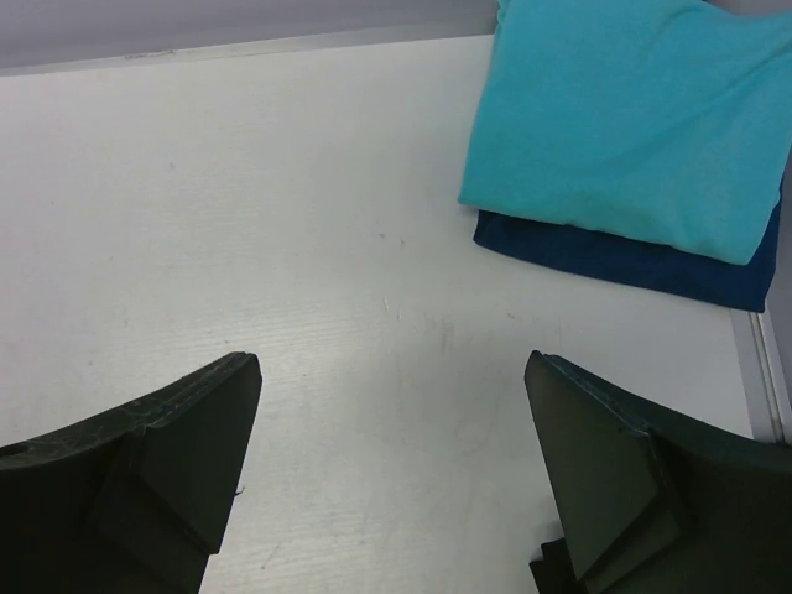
For the folded navy blue t-shirt seen at (x=619, y=254) to come late in a sideways sweep across the picture, which side should the sweep start on, left or right?
left
Moving sideways, through which edge could the folded turquoise t-shirt seen at (x=631, y=111) leave the frame after the shorter trip: right or left?
right
